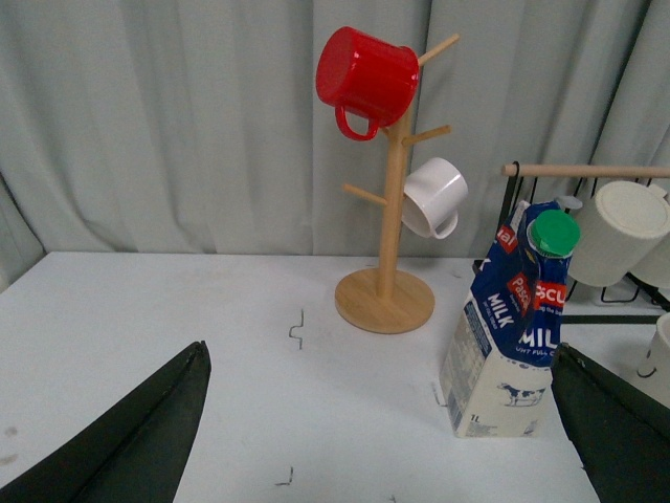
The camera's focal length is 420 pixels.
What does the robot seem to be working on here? It seems to be hanging mugs on a stand or taking them off.
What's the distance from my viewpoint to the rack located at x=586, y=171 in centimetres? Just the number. 47.9
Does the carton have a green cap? Yes, it does
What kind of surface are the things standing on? A white tabletop
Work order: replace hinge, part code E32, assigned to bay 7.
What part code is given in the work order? E32
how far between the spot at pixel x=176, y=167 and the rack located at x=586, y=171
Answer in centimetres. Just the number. 49.5
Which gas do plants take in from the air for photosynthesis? Carbon dioxide
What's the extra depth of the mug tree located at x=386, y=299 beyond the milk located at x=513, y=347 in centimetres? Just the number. 22.4
